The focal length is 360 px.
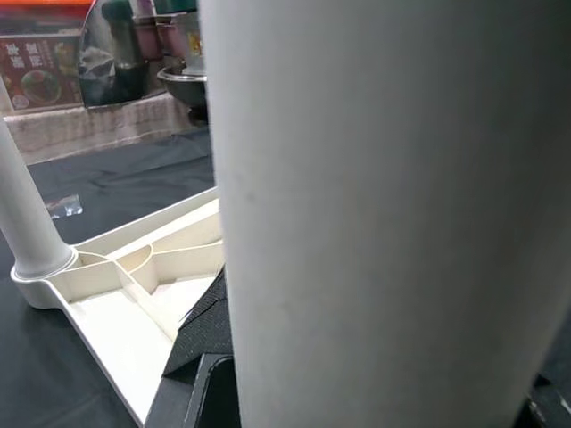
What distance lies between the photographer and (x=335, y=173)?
0.141 ft

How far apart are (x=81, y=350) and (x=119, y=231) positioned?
125 millimetres

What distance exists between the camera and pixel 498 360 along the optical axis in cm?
5.3

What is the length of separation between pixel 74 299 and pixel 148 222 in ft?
0.353

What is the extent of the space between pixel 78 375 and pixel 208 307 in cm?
26.3

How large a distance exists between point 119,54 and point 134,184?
2.241 feet

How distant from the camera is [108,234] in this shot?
14.62 inches

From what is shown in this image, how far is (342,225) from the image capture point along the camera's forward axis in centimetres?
4.5

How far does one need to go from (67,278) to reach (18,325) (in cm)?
5.8

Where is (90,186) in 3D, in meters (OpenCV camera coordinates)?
(-0.290, -0.034, 0.538)

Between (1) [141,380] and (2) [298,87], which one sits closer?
(2) [298,87]

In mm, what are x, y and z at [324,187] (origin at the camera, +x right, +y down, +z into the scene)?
(5, -3, 44)

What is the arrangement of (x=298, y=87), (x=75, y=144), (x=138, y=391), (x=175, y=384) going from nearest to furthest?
(x=298, y=87) → (x=175, y=384) → (x=138, y=391) → (x=75, y=144)

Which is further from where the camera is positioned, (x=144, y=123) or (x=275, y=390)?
(x=144, y=123)

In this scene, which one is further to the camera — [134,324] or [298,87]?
[134,324]

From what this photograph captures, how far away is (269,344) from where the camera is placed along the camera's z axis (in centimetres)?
5.7

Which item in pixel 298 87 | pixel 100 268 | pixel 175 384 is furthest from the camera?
pixel 100 268

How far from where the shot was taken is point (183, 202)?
41.9 cm

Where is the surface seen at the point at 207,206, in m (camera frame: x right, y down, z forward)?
(-0.092, -0.004, 0.429)

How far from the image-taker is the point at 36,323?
31.7 centimetres

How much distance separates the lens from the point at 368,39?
3.7 cm

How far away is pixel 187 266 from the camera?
1.134ft

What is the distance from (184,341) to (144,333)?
0.229m
